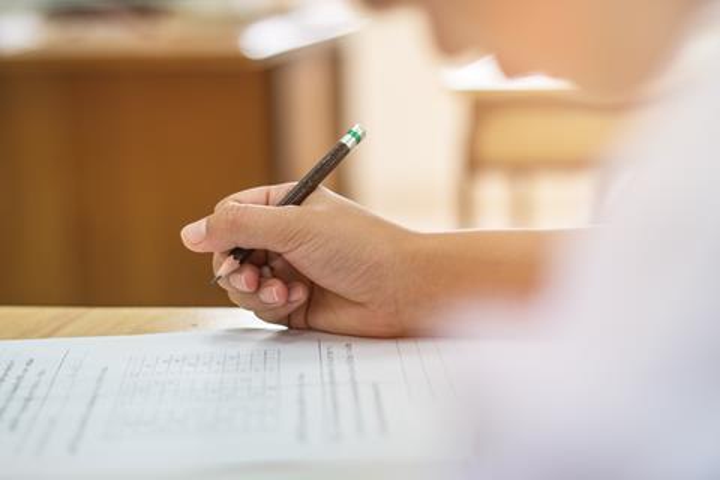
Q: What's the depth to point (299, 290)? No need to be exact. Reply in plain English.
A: Relative to the camera, point (299, 290) sits at a depth of 861 millimetres.
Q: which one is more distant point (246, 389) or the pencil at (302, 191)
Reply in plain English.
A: Between point (246, 389) and the pencil at (302, 191), the more distant from the lens is the pencil at (302, 191).
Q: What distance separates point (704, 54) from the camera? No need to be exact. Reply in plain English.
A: The camera sees point (704, 54) at a depth of 692 millimetres.
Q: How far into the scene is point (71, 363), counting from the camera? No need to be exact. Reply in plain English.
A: The camera sees point (71, 363) at a depth of 794 millimetres.
